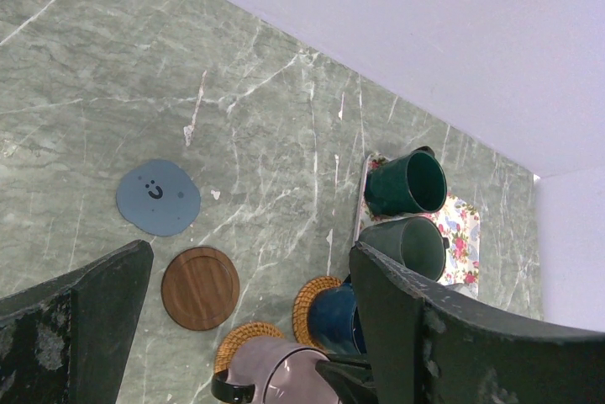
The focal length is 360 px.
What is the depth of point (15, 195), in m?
0.331
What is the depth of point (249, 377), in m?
0.340
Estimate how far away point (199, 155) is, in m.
0.431
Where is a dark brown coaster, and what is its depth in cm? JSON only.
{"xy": [200, 279], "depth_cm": 39.9}
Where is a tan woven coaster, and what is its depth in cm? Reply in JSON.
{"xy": [252, 330], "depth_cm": 41.9}
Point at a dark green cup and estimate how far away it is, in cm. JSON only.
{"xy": [406, 184], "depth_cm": 47.8}
